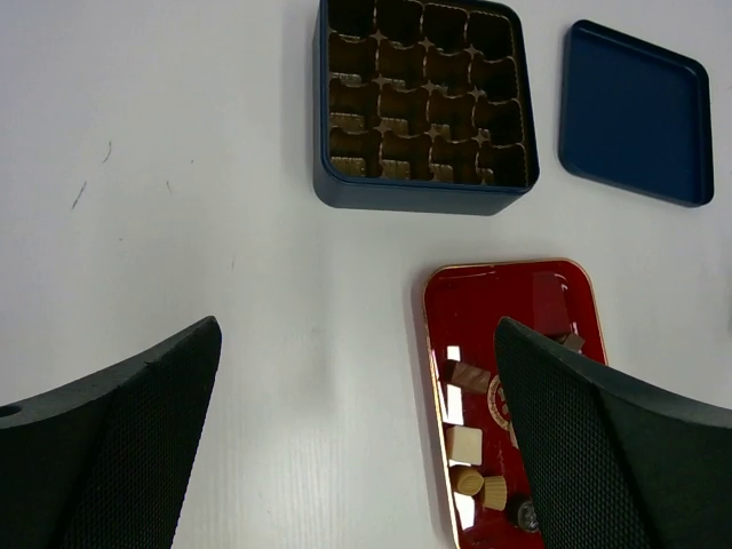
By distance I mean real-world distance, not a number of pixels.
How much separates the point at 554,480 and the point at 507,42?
41.0cm

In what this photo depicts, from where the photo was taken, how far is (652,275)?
0.449m

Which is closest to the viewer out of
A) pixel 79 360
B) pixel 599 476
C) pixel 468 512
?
pixel 599 476

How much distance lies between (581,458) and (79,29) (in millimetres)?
464

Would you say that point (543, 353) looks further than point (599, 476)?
Yes

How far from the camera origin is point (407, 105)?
39.2 cm

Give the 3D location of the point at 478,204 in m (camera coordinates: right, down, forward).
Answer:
(0.096, -0.063, 0.387)

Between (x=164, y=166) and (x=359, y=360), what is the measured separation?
0.223m

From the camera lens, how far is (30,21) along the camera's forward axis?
0.360 metres

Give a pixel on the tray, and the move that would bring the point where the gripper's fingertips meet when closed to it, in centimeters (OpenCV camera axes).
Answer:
[503, 300], offset (12.6, 0.3, 25.3)

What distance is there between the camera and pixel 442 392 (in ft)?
1.217

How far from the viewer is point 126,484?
0.091 meters

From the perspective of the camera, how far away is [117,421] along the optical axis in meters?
0.087

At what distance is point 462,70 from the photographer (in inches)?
15.83

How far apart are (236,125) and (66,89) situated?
5.24 inches

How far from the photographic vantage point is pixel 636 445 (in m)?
0.074

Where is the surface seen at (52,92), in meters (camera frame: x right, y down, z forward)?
(-0.250, -0.147, 0.353)

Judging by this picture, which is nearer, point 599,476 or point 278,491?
point 599,476
